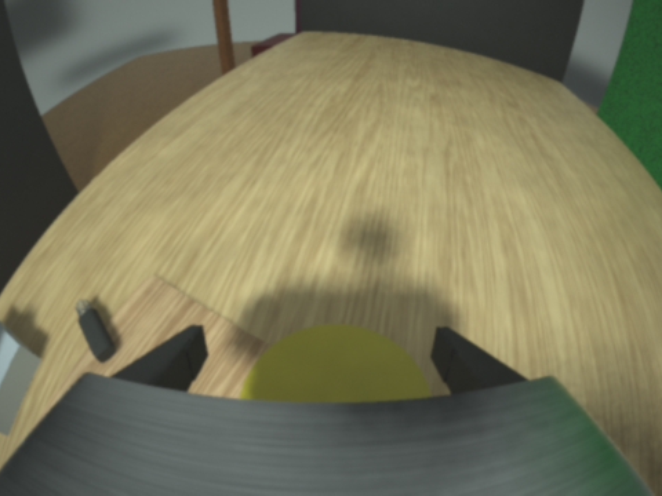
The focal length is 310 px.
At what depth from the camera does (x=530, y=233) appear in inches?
9.45

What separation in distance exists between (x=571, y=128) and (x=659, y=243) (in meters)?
0.302

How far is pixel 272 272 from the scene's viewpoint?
0.208 meters

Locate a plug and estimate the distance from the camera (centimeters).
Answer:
[94, 331], 15.3 centimeters

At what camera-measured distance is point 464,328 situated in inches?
7.12

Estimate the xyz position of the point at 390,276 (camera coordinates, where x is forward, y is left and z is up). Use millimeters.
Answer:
(208, -42, -20)

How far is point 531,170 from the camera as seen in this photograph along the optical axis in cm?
31.3

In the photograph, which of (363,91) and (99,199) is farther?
(363,91)

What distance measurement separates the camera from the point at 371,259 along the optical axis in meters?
0.217

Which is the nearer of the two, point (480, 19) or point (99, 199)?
point (99, 199)

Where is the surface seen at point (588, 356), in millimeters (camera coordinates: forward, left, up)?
(160, -192, -80)

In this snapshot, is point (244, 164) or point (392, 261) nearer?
point (392, 261)

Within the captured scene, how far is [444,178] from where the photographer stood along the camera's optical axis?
287 mm

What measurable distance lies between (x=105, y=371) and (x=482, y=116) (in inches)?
21.37

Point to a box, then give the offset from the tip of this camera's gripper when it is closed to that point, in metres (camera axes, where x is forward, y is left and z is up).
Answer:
(10, 367), offset (0.003, 0.216, -0.046)

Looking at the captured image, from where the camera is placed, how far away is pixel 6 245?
2.504ft

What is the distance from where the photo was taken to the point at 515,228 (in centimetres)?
24.4

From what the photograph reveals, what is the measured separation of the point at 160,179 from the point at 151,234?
0.084 metres

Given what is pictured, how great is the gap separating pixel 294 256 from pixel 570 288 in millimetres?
229
